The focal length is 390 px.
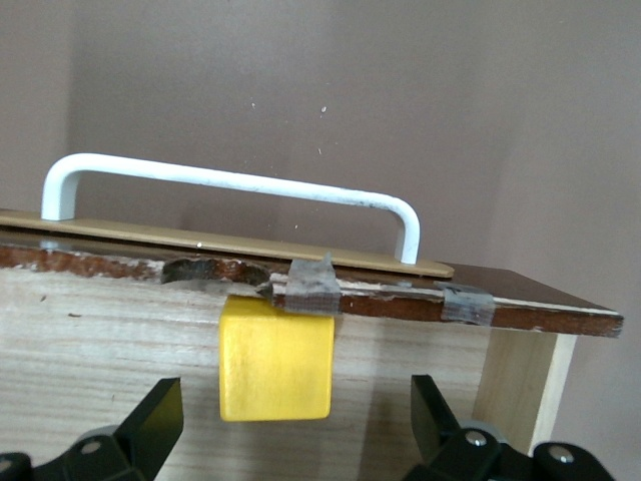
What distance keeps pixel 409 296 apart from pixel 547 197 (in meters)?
0.260

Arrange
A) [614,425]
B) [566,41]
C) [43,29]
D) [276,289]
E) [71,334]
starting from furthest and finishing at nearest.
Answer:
[614,425], [566,41], [43,29], [71,334], [276,289]

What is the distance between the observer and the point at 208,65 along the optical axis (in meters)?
0.292

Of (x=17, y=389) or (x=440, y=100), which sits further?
(x=440, y=100)

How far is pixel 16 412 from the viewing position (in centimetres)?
20.5

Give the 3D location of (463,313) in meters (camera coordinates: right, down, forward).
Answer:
(0.054, 0.027, 0.148)

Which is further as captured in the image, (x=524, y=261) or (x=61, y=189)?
(x=524, y=261)

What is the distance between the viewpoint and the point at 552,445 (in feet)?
0.324

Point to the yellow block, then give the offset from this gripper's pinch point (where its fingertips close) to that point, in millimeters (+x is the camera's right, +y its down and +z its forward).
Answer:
[275, 358], offset (-9, -11, 0)

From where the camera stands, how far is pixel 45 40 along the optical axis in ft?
0.915

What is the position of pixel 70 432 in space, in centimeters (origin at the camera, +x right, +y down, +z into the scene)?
(-13.8, 10.4, 20.9)

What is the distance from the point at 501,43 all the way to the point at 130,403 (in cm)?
36.4

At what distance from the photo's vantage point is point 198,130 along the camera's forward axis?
30.1 centimetres

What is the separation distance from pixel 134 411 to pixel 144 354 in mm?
93

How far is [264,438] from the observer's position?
0.223 metres

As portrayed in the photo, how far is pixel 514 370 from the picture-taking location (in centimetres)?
20.2

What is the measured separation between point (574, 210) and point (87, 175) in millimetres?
412

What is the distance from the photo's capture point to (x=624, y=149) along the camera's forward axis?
33.7 centimetres

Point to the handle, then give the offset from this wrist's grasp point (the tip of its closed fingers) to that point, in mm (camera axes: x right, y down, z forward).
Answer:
(230, 185), offset (-29, -84, 5)
